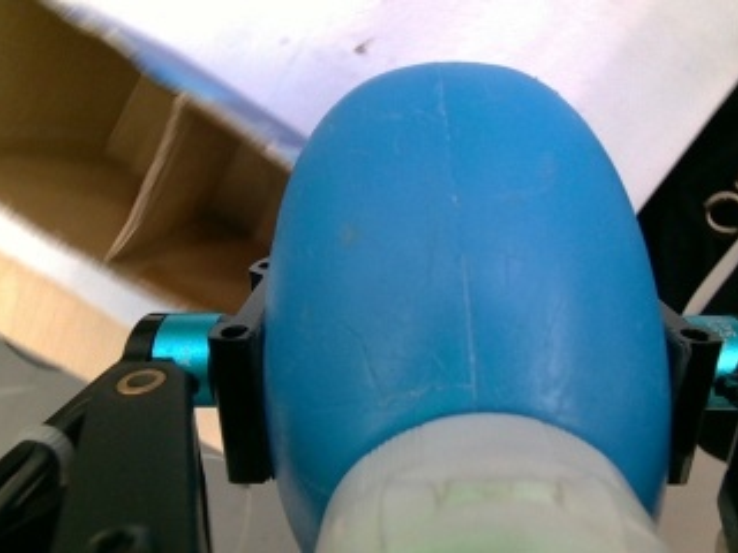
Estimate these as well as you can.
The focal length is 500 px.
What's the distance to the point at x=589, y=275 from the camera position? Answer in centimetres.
It's 7.2 centimetres away.

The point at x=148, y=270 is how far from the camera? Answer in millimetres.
It's roughly 278 millimetres from the lens.

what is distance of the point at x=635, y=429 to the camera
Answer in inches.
Depth: 2.7 inches.

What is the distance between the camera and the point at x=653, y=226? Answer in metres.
Around 0.508 metres.

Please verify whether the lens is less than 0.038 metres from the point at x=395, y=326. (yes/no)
no

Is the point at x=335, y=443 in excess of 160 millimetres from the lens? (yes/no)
no

